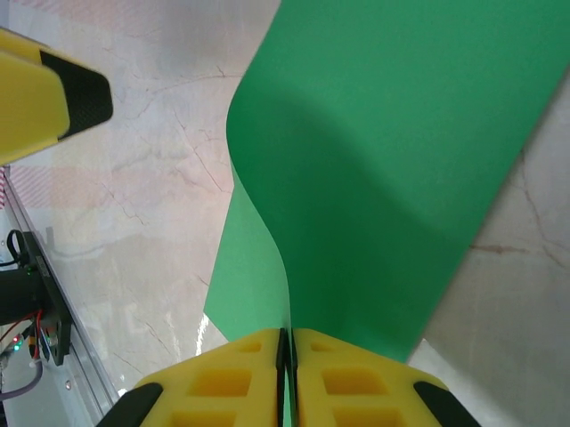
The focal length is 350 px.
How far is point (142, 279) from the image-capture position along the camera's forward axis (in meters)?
0.229

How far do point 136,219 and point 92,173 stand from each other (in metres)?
0.091

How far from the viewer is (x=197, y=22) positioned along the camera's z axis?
0.167 meters

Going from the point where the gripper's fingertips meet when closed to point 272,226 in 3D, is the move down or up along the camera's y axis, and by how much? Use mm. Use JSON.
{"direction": "up", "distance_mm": 31}

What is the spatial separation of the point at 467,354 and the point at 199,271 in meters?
0.128

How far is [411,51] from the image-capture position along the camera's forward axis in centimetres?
9.5

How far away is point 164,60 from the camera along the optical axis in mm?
192

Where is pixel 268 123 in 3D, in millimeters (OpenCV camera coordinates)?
(-5, -36, 136)

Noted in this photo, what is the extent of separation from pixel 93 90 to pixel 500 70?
0.391 ft

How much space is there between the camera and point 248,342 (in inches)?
3.15

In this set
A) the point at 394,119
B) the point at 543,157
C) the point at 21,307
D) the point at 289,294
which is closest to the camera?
the point at 543,157

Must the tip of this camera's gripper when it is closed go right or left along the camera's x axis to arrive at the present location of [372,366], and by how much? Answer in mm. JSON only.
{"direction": "right", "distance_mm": 16}

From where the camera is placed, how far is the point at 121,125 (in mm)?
238

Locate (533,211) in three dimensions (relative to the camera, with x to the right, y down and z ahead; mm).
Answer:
(57, -1, 79)

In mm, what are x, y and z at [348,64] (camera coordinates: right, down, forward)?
(21, -47, 109)

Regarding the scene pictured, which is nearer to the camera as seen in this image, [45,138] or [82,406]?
[45,138]

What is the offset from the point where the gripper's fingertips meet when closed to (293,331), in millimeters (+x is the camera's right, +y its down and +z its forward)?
(2, -7, -8)

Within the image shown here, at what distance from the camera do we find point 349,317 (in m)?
0.113

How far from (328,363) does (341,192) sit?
5.8 centimetres

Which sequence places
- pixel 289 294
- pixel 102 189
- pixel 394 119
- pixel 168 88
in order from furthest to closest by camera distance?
pixel 102 189
pixel 168 88
pixel 289 294
pixel 394 119

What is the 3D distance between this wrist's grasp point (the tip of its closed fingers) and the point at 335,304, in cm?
3.0

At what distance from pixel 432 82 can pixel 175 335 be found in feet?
0.603

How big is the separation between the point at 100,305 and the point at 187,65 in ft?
0.720

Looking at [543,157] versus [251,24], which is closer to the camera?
[543,157]

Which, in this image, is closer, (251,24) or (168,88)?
(251,24)

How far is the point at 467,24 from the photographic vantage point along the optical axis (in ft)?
0.281

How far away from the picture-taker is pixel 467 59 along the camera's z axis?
8.6 centimetres
